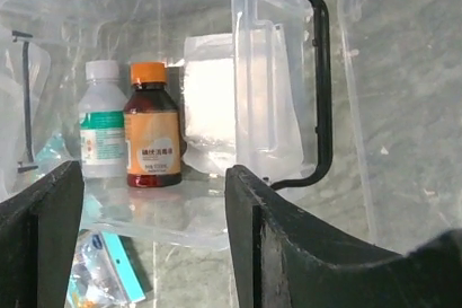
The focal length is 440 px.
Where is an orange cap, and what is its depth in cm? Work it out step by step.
Position in the image: (143, 72)
Edges: (131, 73), (166, 73)
Size in the image = 166 − 131 = 35 px
Real size ≈ 2.8 cm
Distance from the camera = focal length × real size ÷ size in the image = 440 × 2.8 ÷ 35 = 35.2 cm
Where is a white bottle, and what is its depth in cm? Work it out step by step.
Position in the image: (103, 103)
Edges: (102, 60), (102, 177)
Size in the image = 177 − 60 = 117 px
Real size ≈ 9.9 cm
Distance from the camera = focal length × real size ÷ size in the image = 440 × 9.9 ÷ 117 = 37.2 cm
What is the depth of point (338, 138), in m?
0.305
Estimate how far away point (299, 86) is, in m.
0.319
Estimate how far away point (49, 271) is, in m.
0.111
